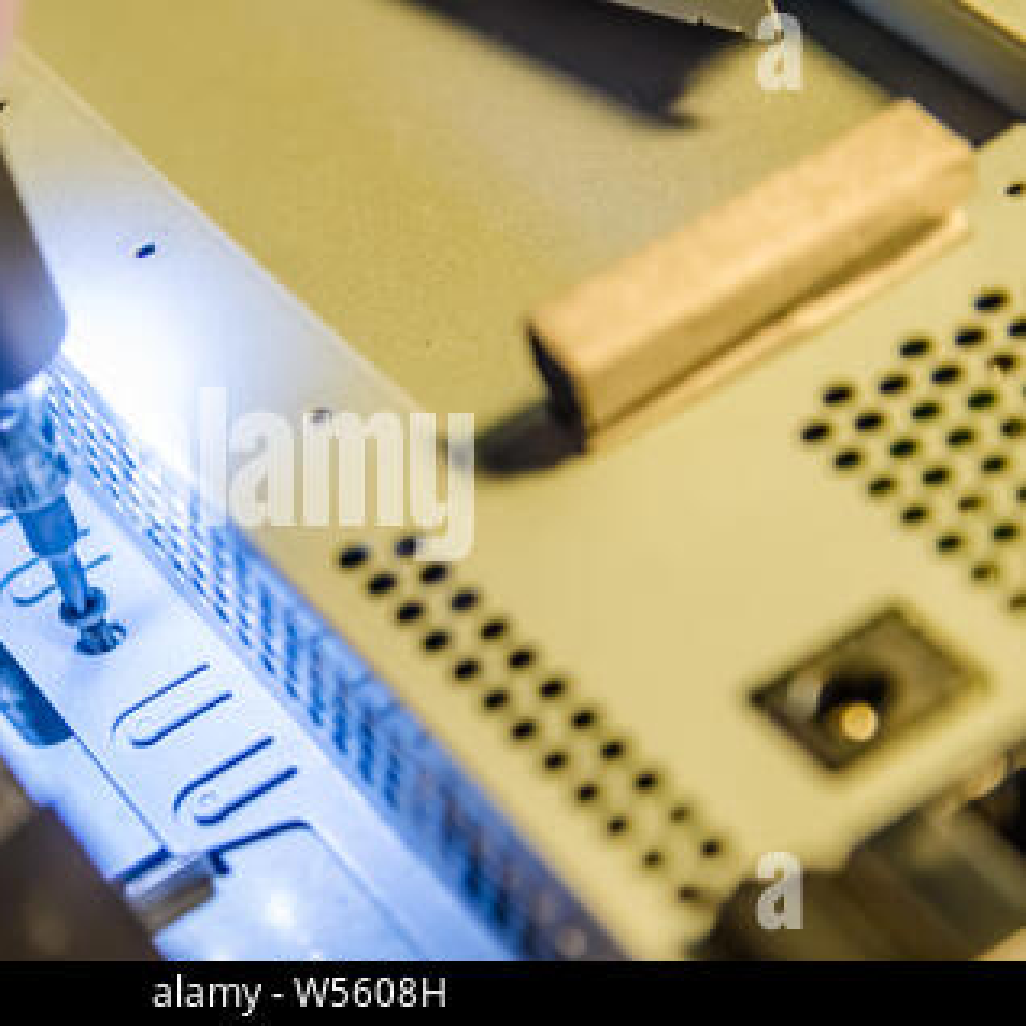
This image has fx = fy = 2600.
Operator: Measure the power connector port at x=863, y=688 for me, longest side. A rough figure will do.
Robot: Looks like 3 centimetres.
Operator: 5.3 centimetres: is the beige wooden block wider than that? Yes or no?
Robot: No
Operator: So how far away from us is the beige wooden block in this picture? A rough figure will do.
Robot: It's about 39 centimetres away.
